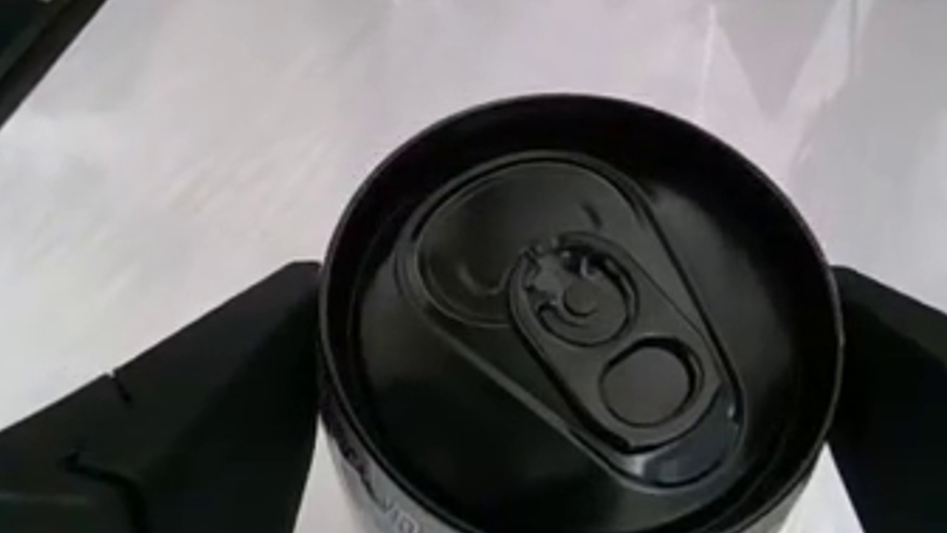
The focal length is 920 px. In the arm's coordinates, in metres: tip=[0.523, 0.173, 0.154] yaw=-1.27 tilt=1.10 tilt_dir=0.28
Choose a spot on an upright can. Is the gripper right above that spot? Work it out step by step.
Upright can: at (576, 328)
Going straight down, the gripper lands at: (571, 303)
Error right in the picture ≈ -0.001 m
Error up in the picture ≈ -0.009 m
Picture right, in the arm's axes = (cos(yaw), sin(yaw)) = (cos(-1.27), sin(-1.27)) = (0.296, -0.955)
Picture up, in the arm's axes = (-sin(yaw), cos(yaw)) = (0.955, 0.296)
Move = error right * picture right + error up * picture up = -0.001 * (0.296, -0.955) + (-0.009) * (0.955, 0.296) = (-0.009, -0.002) m
New position = tip + move = (0.523, 0.173) + (-0.009, -0.002) = (0.514, 0.171) m
Distance to move = sqrt((-0.009)^2 + (-0.002)^2) = 0.009 m
Lined up (within 0.02 m)? 0.009 < 0.02, so yes
